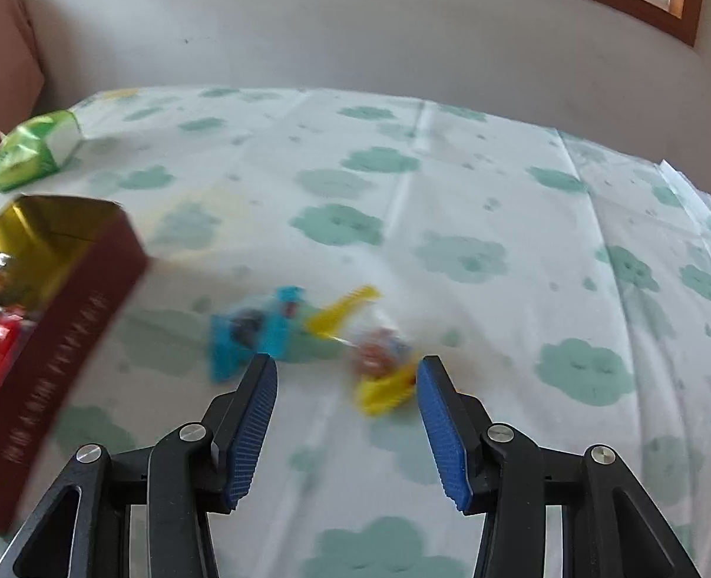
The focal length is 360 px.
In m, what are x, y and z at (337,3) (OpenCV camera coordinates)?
(-0.046, -0.847, 0.838)

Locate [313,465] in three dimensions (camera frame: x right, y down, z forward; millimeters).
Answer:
(-18, 81, 152)

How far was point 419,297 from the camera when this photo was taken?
215 mm

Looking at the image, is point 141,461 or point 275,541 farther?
point 275,541

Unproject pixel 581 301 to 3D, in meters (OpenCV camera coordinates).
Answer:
(0.153, 0.011, 0.212)

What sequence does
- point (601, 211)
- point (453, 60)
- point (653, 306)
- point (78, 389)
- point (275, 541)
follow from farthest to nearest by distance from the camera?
1. point (453, 60)
2. point (601, 211)
3. point (653, 306)
4. point (78, 389)
5. point (275, 541)

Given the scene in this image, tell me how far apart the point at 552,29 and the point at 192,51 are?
124.5cm

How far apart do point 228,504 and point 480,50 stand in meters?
1.113

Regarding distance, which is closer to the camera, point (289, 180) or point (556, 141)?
point (289, 180)

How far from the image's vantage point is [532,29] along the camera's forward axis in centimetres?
72.2

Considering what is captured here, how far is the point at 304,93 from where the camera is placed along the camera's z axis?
44.2 centimetres

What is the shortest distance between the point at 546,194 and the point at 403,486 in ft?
0.894

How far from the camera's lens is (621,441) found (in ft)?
0.486

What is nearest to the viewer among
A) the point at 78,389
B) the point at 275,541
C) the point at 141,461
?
the point at 141,461

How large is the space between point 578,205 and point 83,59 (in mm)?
2133

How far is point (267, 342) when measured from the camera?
0.168 metres

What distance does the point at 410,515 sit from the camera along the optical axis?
0.136m

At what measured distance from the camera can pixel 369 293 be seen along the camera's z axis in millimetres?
195

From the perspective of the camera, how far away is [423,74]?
0.935 m

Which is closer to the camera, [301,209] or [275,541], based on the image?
[275,541]

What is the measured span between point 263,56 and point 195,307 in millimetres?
1168

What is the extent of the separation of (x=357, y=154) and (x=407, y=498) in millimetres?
285

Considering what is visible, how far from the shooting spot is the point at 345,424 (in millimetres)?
165
